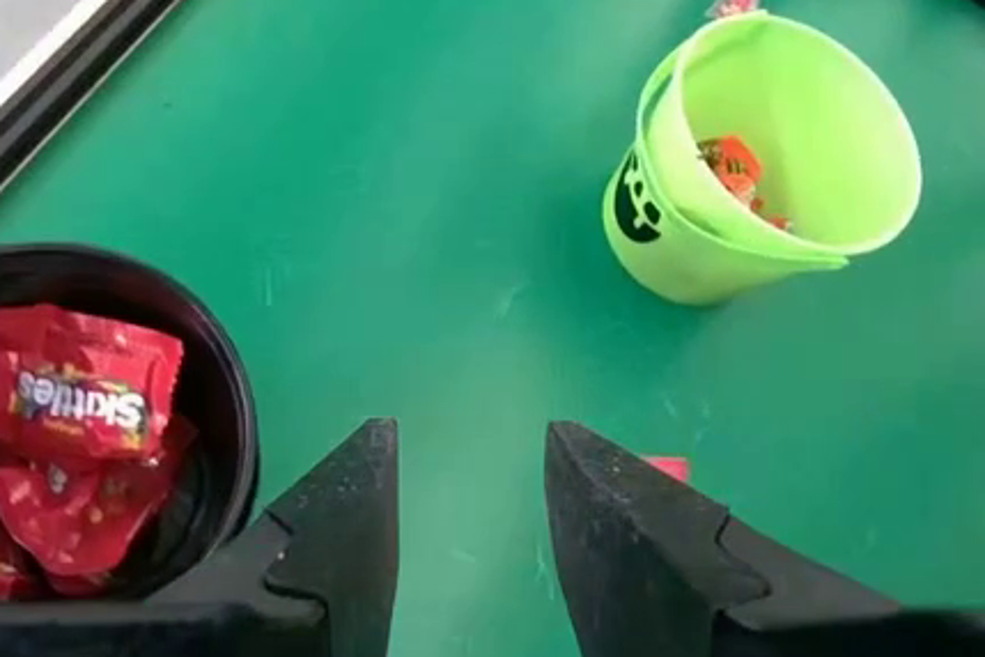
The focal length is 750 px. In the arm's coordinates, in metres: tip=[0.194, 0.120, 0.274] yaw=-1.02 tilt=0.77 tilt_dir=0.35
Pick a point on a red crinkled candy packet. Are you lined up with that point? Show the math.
Red crinkled candy packet: at (76, 368)
Spot straight below the gripper: (323, 583)
Offset right in the picture ≈ -0.112 m
Offset up in the picture ≈ 0.078 m
Picture right, in the arm's axes = (cos(yaw), sin(yaw)) = (cos(-1.02), sin(-1.02)) = (0.523, -0.852)
Picture up, in the arm's axes = (-sin(yaw), cos(yaw)) = (0.852, 0.523)
Move = offset right × picture right + offset up × picture up = -0.112 × (0.523, -0.852) + 0.078 × (0.852, 0.523) = (0.008, 0.136) m
New position = tip + move = (0.194, 0.120) + (0.008, 0.136) = (0.202, 0.256) m
Distance to move = √(0.008² + 0.136²) = 0.136 m
Lined up (within 0.02 m)? 0.136 ≥ 0.02, so no
